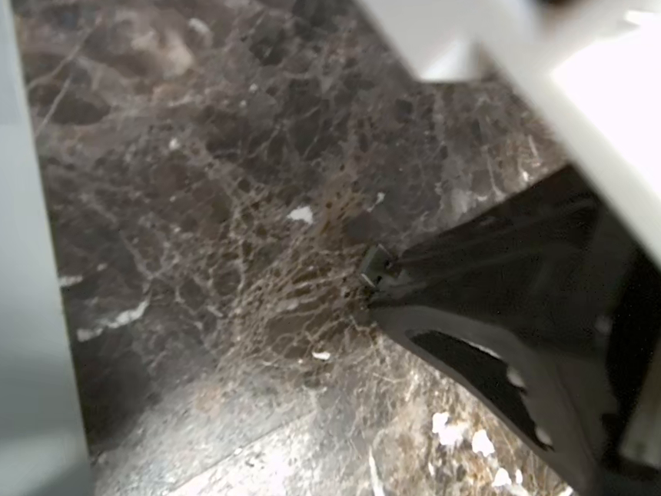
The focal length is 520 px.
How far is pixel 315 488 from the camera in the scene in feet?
0.513

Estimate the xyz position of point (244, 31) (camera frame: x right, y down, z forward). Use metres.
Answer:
(-0.024, -0.057, 0.149)

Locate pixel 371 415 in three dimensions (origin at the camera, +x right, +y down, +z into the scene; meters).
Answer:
(0.014, 0.052, 0.170)

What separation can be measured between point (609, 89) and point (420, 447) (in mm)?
149

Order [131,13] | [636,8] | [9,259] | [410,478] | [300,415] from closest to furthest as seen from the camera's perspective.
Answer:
[636,8]
[9,259]
[131,13]
[300,415]
[410,478]

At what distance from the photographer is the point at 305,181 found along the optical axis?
15.9cm

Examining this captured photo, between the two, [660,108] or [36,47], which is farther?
[36,47]

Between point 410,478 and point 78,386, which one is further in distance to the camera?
point 410,478

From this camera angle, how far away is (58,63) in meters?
0.122

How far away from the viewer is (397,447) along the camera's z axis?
17.5 cm

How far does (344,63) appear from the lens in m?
0.169

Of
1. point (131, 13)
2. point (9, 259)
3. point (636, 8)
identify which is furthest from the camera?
point (131, 13)

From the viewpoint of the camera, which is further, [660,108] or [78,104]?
[78,104]

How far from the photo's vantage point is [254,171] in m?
0.149

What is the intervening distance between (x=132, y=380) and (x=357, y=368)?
0.070m

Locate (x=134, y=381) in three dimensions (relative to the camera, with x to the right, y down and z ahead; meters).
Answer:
(-0.048, 0.031, 0.128)

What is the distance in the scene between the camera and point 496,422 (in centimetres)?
20.4

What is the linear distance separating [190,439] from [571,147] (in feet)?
0.378

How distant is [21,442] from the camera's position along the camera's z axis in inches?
4.19

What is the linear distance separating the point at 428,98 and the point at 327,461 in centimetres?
12.3

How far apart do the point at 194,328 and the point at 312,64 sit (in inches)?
3.25

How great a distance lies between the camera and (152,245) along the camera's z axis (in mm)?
132

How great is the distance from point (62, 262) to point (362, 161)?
0.093 meters
